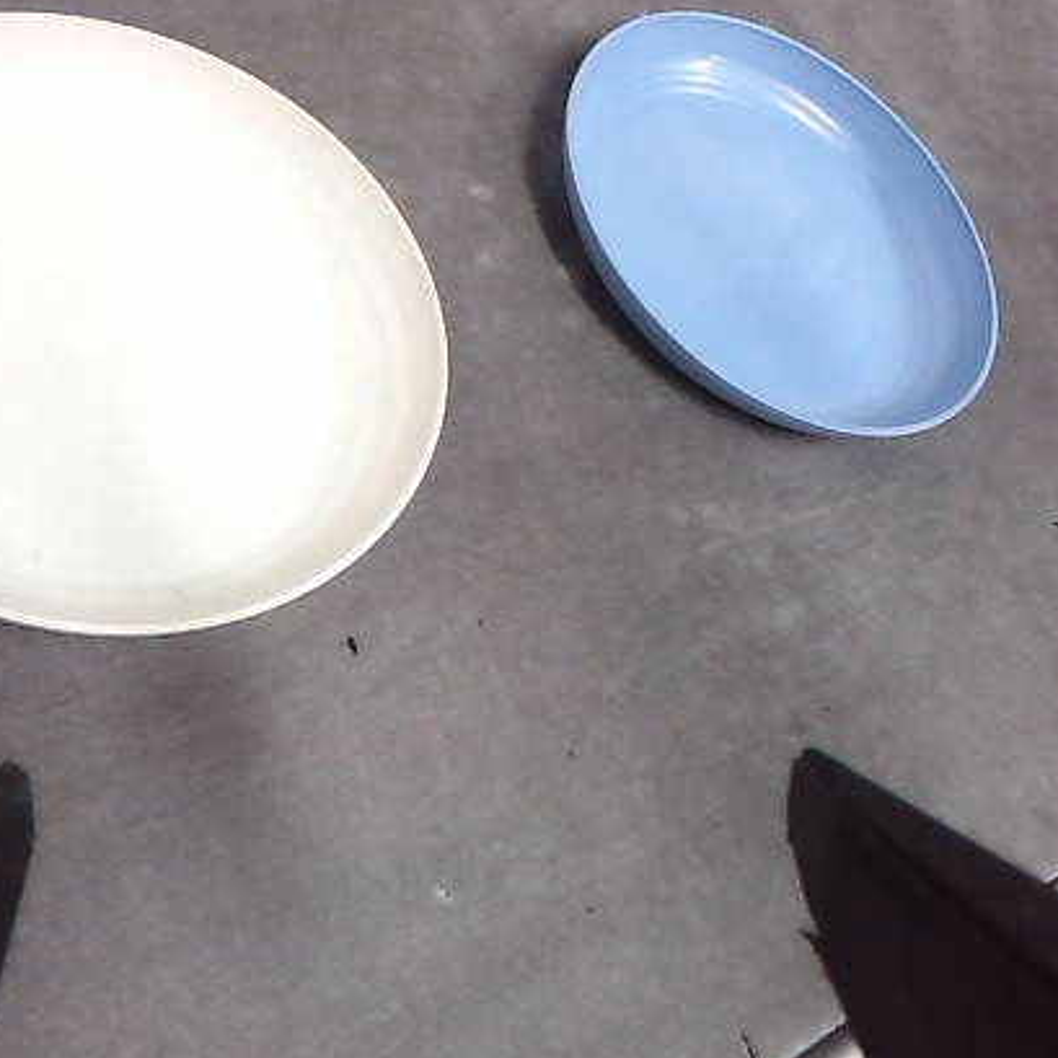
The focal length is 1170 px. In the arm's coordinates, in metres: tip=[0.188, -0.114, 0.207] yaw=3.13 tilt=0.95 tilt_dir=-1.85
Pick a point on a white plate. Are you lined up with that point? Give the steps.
White plate: at (73, 316)
Going straight down, the gripper lands at: (147, 1030)
Offset right in the image: about -0.044 m
Offset up in the image: about 0.189 m
Image right, in the arm's axes = (cos(yaw), sin(yaw)) = (cos(3.13), sin(3.13)) = (-1.000, 0.012)
Image up, in the arm's axes = (-sin(yaw), cos(yaw)) = (-0.012, -1.000)
Move = offset right * image right + offset up * image up = -0.044 * (-1.000, 0.012) + 0.189 * (-0.012, -1.000) = (0.042, -0.190) m
New position = tip + move = (0.188, -0.114) + (0.042, -0.190) = (0.230, -0.304) m
Distance to move = sqrt(0.042^2 + (-0.190)^2) = 0.195 m
Lined up (within 0.02 m)? 0.195 >= 0.02, so no
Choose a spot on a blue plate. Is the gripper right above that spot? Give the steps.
Blue plate: at (782, 221)
Going straight down, the gripper lands at: (147, 1030)
Offset right in the image: about 0.226 m
Offset up in the image: about 0.316 m
Image right, in the arm's axes = (cos(yaw), sin(yaw)) = (cos(3.13), sin(3.13)) = (-1.000, 0.012)
Image up, in the arm's axes = (-sin(yaw), cos(yaw)) = (-0.012, -1.000)
Move = offset right * image right + offset up * image up = 0.226 * (-1.000, 0.012) + 0.316 * (-0.012, -1.000) = (-0.230, -0.313) m
New position = tip + move = (0.188, -0.114) + (-0.230, -0.313) = (-0.042, -0.427) m
Distance to move = sqrt((-0.230)^2 + (-0.313)^2) = 0.388 m
Lined up (within 0.02 m)? 0.388 >= 0.02, so no
